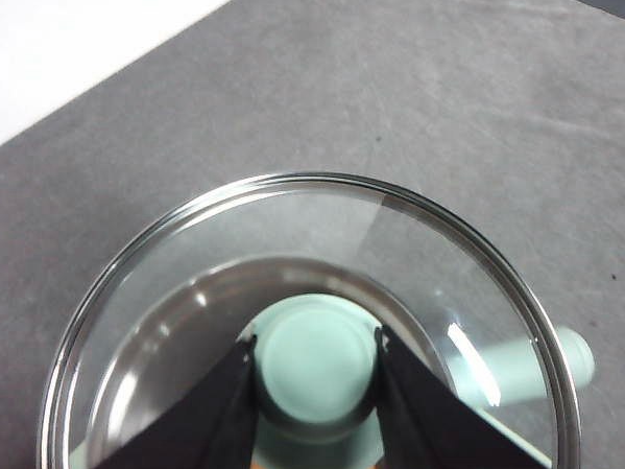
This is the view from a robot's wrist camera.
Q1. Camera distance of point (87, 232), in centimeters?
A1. 41.7 cm

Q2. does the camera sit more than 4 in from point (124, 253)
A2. yes

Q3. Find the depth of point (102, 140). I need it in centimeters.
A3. 47.6 cm

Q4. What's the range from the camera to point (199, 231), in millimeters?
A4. 173 mm

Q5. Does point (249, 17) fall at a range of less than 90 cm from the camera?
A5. yes

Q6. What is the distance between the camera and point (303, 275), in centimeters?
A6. 18.8 cm

